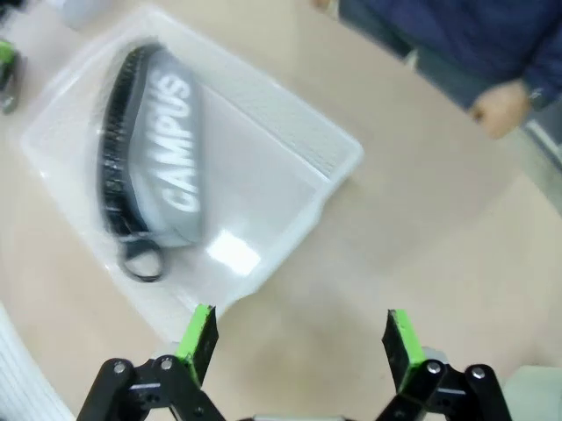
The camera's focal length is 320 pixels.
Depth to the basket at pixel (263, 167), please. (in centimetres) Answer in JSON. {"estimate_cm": 32.0}
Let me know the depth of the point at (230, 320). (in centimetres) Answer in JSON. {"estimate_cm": 28.9}
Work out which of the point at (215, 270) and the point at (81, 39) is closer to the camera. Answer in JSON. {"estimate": "point at (215, 270)"}
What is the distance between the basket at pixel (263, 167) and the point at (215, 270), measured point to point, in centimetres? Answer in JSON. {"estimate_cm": 11.5}
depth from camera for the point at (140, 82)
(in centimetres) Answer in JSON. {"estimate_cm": 26.0}
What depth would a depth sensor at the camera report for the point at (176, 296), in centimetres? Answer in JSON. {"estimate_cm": 29.3}
